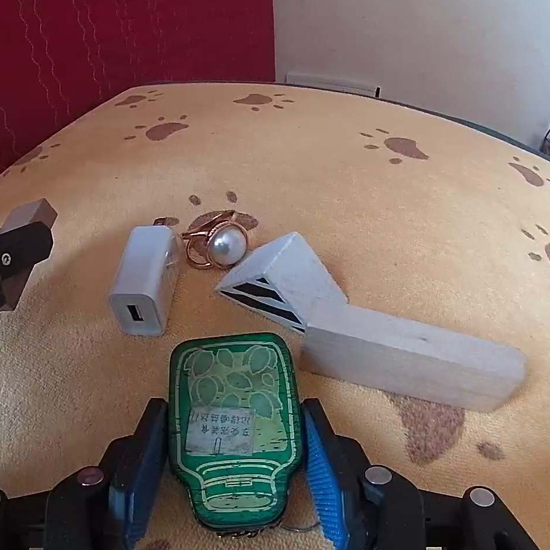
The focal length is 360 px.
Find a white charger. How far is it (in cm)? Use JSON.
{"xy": [144, 282], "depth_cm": 14.0}
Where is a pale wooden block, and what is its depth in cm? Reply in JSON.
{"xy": [409, 359], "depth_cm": 11.6}
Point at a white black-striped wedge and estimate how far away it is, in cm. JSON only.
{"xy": [282, 277], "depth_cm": 14.4}
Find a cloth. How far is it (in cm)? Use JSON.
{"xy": [409, 194], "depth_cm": 22.0}
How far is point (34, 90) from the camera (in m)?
0.311
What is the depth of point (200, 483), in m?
0.095
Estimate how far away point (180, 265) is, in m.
0.186
